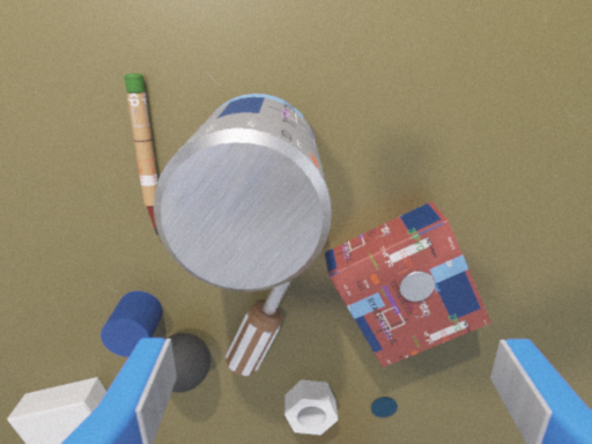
[request] Camera-to-coin located at <416, 286> range?
a: 0.274m
b: 0.098m
c: 0.164m
[reply] a: 0.274m
[request] Could you estimate how far the cylinder located at <131, 322> is from the camera?
a: 0.115m
b: 0.181m
c: 0.284m
[reply] c: 0.284m
[request] What's the camera depth reading for the spot at <500, 229>?
a: 0.091m
b: 0.050m
c: 0.165m
d: 0.298m
[reply] d: 0.298m
[request] The screwdriver located at <256, 333> and the can located at <245, 197>: which is further from the camera?
a: the screwdriver
b: the can
[reply] a: the screwdriver
[request] What depth does the camera see the pen located at <142, 140> at?
a: 0.463m
b: 0.256m
[reply] b: 0.256m
[request] Is the nut located at <310, 415> or is the ball located at <190, 361> the farther one from the camera?
a: the nut
b: the ball
[reply] a: the nut
[request] How far is the spot at <350, 224> from where the picture was taken?
a: 0.294m
b: 0.475m
[reply] a: 0.294m
[request] Tell me how far into the scene the box located at <380, 275> sits, measured from the camera.
a: 0.273m
b: 0.459m
[reply] a: 0.273m
